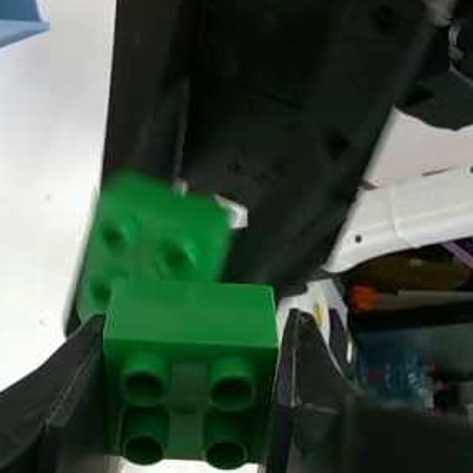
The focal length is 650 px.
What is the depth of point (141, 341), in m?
0.121
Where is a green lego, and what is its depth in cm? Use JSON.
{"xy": [191, 347], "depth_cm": 12.0}
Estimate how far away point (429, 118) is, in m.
0.286
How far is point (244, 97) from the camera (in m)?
0.198
